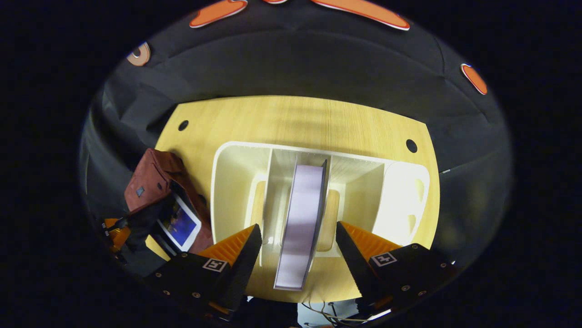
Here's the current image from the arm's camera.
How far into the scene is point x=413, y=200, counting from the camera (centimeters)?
Approximately 17.1 cm.
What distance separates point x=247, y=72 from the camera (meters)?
Approximately 0.292 m.
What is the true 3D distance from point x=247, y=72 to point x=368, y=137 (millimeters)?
Approximately 402 mm.
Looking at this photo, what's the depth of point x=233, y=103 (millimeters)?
Approximately 449 mm.
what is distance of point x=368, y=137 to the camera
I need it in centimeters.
Approximately 39.6 cm.
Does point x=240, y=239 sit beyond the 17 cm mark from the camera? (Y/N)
N.
